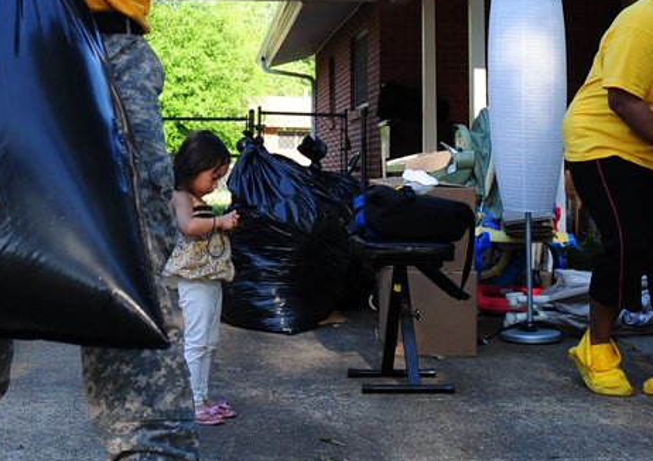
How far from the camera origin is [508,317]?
542cm

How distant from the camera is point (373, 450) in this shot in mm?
3199

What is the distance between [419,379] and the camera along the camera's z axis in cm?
396

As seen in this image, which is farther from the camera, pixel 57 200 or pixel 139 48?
pixel 139 48

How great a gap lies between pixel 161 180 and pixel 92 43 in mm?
290

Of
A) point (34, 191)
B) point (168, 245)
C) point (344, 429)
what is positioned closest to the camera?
point (34, 191)

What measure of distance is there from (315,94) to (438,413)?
16117 mm

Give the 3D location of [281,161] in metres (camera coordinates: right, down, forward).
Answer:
(-0.23, -0.36, 5.56)

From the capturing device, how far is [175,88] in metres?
39.1

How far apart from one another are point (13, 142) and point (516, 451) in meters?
2.04

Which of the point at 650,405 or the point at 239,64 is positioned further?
the point at 239,64

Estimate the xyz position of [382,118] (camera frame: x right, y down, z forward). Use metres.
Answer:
(0.56, -1.13, 10.74)

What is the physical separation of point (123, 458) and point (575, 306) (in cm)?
392

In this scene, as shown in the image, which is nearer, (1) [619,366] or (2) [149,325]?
(2) [149,325]

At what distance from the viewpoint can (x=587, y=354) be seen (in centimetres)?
404

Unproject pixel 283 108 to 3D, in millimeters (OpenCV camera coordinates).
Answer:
(-1502, -4265, 37095)

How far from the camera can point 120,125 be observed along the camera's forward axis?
176cm

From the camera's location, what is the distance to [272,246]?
209 inches

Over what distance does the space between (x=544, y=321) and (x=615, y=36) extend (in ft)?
6.12

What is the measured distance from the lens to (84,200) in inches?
64.3

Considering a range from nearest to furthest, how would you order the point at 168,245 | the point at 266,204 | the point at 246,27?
the point at 168,245 → the point at 266,204 → the point at 246,27

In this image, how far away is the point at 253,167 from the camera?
5.47 m

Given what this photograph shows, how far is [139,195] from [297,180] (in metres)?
3.65
